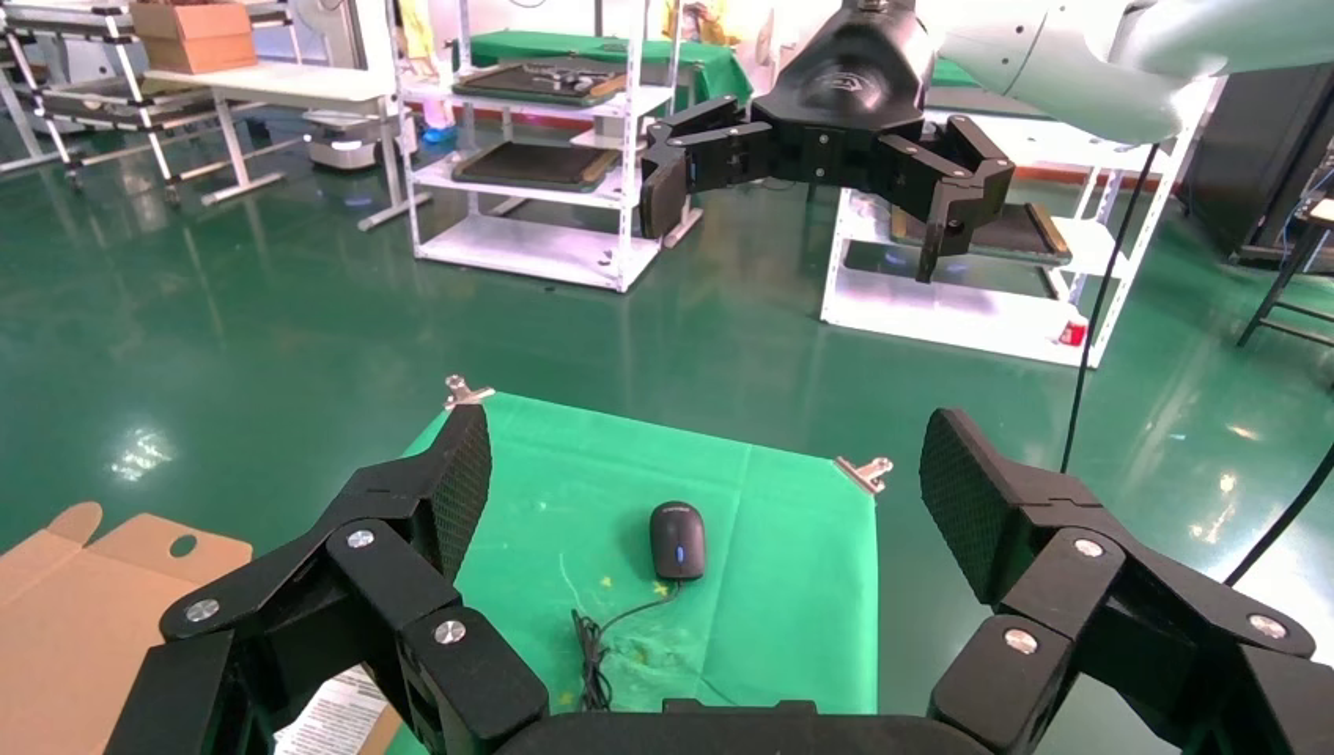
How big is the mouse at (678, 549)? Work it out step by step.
Physical span ≈ 8.6 cm
Opposite edges: (678, 502), (678, 581)
Span in pixels = 581 - 502 = 79 px
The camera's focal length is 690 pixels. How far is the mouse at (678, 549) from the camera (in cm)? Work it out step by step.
Depth = focal length × physical span / span in pixels = 690 × 8.6 / 79 = 75.1 cm
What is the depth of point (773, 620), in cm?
69.4
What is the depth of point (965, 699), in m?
0.08
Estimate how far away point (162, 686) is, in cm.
7.9
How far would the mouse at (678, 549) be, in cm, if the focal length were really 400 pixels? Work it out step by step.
Depth = focal length × physical span / span in pixels = 400 × 8.6 / 79 = 43.5 cm
